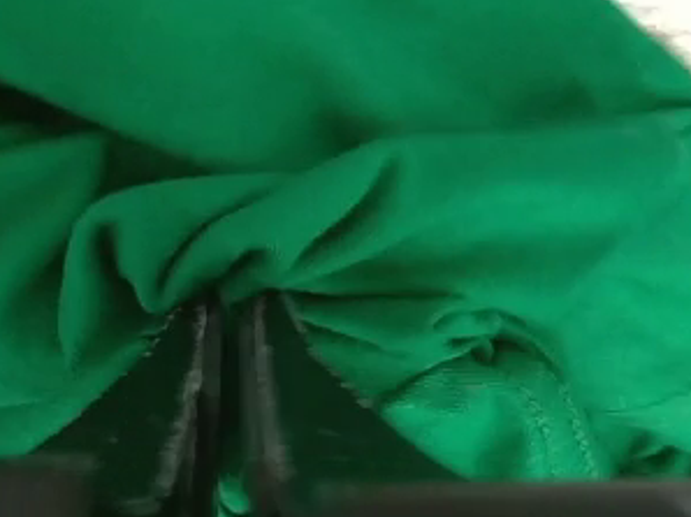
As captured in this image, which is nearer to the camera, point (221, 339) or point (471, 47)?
point (221, 339)

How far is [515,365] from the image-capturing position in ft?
0.514

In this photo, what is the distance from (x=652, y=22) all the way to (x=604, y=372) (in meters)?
0.065

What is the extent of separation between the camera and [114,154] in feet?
0.418

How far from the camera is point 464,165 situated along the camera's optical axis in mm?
136

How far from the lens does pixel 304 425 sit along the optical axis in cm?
8.9

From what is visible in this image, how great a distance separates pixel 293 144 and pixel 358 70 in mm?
15

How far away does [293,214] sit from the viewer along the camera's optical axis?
124 millimetres

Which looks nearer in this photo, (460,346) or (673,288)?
(460,346)

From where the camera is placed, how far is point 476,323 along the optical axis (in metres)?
0.148

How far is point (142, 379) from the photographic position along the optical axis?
10.0 cm

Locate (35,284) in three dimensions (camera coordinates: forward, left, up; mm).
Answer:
(122, 43, -4)

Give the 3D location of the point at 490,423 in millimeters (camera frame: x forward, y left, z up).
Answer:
(155, -23, -27)

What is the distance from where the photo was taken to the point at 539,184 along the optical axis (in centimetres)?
14.1

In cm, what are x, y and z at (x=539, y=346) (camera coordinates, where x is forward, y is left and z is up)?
(15.8, -3.2, -1.5)

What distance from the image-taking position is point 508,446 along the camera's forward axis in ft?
0.520

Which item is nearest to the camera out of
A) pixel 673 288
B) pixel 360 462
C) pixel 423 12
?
pixel 360 462

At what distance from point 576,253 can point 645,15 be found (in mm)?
53

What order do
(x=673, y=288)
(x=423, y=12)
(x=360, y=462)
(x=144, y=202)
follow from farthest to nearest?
(x=673, y=288) > (x=423, y=12) > (x=144, y=202) > (x=360, y=462)

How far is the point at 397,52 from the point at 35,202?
0.192 ft

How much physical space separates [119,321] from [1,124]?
0.033 metres

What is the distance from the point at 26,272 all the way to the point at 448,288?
63 millimetres

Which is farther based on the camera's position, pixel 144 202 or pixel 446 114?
pixel 446 114
